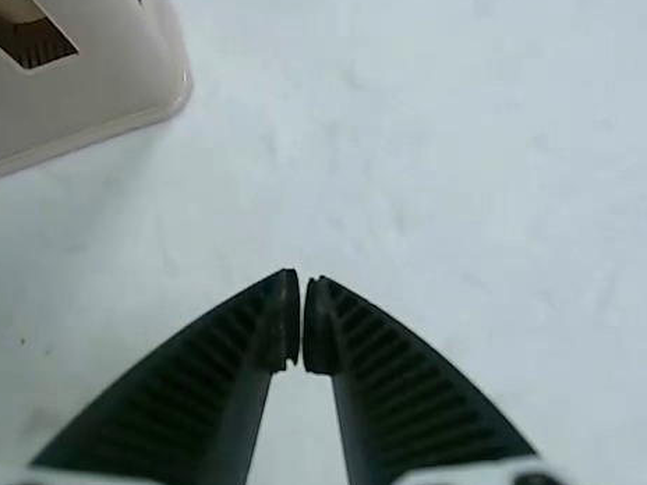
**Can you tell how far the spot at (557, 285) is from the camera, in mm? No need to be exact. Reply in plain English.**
The camera is 238 mm from the spot at (557, 285).

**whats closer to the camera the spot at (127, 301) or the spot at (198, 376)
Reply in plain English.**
The spot at (198, 376) is nearer the lens.

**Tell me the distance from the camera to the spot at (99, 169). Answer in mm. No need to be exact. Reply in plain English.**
It's about 286 mm away.

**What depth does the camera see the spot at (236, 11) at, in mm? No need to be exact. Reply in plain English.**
It's 301 mm away.

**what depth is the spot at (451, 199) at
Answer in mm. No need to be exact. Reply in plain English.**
Close to 254 mm.

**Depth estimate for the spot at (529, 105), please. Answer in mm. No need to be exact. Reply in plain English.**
Depth: 261 mm.

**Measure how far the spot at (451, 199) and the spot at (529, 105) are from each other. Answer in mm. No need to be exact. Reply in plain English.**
Roughly 54 mm in a straight line.

